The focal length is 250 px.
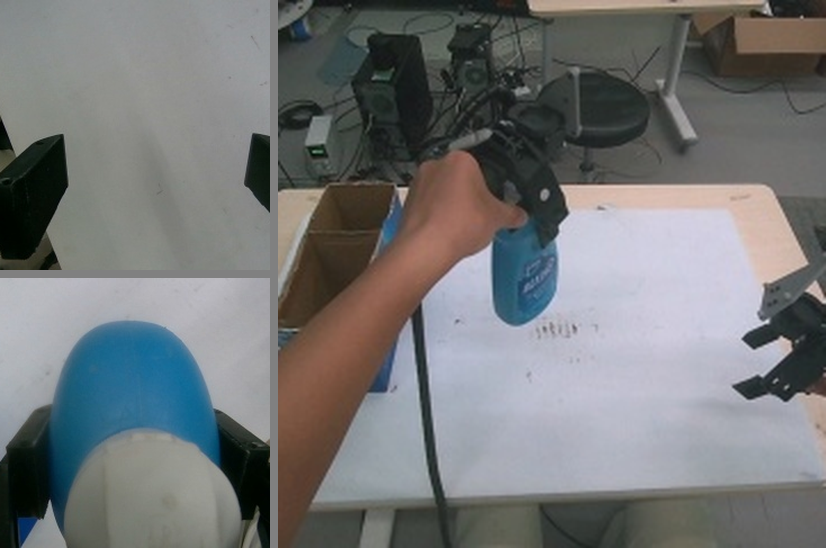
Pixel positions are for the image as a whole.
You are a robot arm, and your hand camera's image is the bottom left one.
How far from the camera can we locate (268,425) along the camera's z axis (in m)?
0.387

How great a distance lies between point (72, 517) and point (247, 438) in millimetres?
64

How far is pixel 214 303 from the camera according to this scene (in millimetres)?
366

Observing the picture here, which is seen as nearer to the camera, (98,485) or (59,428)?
(98,485)

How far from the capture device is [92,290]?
13.71 inches

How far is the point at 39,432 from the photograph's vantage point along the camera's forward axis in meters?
0.081

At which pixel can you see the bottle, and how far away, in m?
[134,408], 0.076 m

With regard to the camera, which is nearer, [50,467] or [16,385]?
[50,467]

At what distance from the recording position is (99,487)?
0.185ft

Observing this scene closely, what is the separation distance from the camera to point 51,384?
353mm

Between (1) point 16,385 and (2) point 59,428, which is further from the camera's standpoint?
(1) point 16,385

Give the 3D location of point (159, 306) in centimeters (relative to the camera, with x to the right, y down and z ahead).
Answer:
(3.4, -15.3, 35.9)

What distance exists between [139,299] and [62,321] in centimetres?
11.7

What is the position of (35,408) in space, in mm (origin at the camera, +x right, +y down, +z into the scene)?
(-150, -8, 352)

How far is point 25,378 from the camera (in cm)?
34.8

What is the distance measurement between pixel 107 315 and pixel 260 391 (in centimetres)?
25.0

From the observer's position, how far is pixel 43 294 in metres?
0.342

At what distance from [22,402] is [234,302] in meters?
0.341
